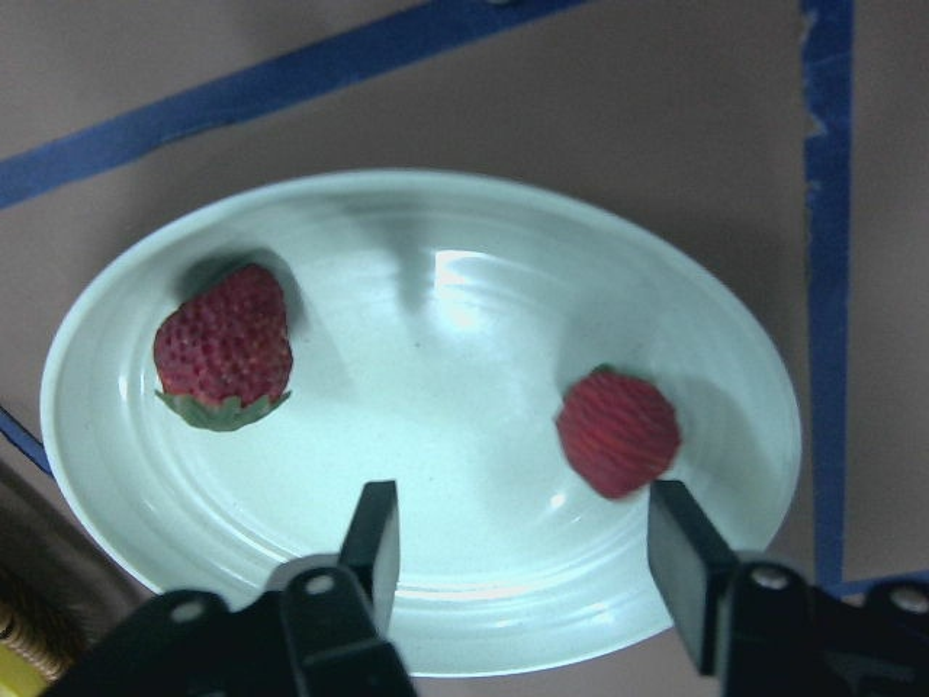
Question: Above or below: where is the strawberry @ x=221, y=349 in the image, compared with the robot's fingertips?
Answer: The strawberry @ x=221, y=349 appears above the robot's fingertips in the image.

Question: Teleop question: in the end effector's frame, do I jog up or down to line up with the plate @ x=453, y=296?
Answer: Move the gripper up.

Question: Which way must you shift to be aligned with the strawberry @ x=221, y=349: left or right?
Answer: Going by the photo, left.

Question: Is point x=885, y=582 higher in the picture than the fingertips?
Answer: No.

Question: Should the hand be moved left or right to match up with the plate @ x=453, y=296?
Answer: Left.

